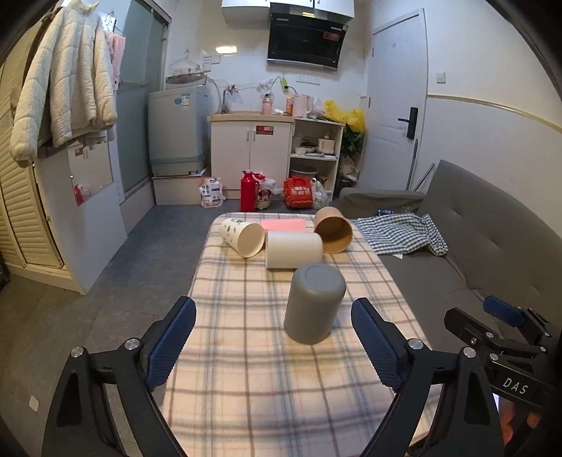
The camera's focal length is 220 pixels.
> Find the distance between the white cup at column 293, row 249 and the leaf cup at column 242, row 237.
10.0 cm
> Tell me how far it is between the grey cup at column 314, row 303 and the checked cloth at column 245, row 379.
13.0 cm
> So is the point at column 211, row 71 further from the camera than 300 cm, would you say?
No
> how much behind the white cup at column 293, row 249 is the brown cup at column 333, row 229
14.4 cm
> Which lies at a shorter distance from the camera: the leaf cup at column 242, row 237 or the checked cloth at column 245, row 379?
The checked cloth
